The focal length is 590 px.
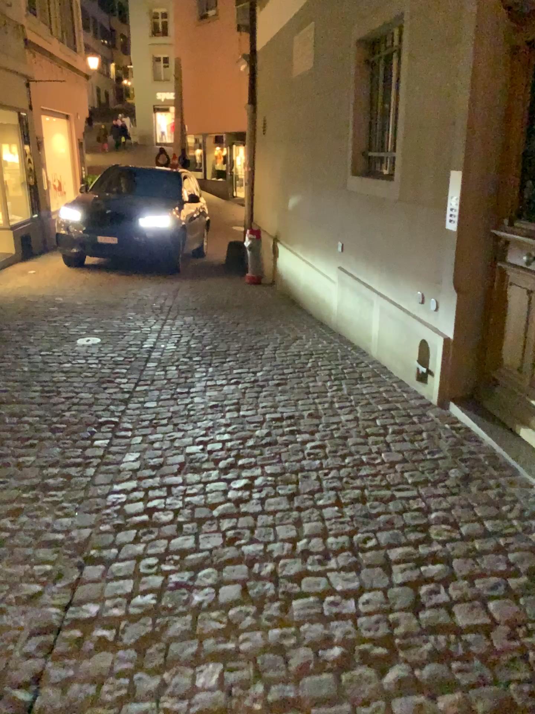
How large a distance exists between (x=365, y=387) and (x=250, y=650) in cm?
227

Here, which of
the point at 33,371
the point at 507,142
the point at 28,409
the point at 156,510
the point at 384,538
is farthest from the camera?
the point at 33,371

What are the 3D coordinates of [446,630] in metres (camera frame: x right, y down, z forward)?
(0.53, 0.83, 1.73)

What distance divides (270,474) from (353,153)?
3.14m

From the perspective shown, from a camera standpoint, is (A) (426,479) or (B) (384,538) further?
(A) (426,479)

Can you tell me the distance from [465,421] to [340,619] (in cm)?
164

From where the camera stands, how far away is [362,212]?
4.63 meters

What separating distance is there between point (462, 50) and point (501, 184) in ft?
2.20

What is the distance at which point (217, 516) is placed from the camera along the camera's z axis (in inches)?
95.6

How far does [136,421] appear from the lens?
346 cm

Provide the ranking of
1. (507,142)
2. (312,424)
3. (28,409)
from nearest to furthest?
1. (507,142)
2. (312,424)
3. (28,409)

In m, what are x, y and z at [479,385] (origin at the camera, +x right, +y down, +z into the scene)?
(1.20, 0.20, 3.32)

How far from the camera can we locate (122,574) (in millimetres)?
2105

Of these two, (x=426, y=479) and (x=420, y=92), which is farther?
(x=420, y=92)

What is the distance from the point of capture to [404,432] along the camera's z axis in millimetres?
3086

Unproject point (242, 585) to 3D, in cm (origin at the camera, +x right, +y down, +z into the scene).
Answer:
(-8, 80, 199)

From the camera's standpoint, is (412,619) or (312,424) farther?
(312,424)

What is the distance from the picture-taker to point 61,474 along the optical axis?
9.33 feet

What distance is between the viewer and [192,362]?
4508 millimetres

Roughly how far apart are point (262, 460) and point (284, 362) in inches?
63.1

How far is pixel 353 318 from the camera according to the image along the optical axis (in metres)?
4.86

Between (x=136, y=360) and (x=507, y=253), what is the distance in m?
2.82

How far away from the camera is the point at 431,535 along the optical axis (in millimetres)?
2188
